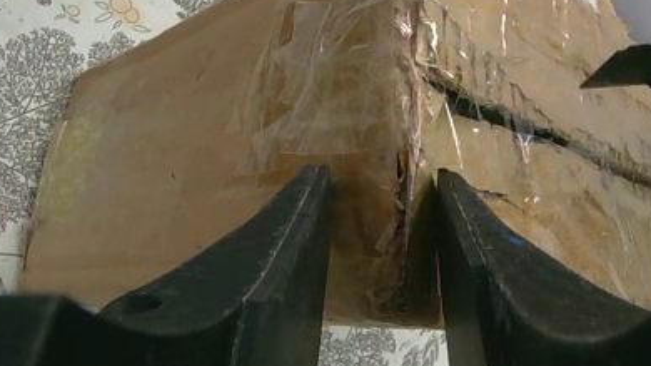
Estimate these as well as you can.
gap between jaw tips and the box at (411, 50), in cm? Digits only.
3.0
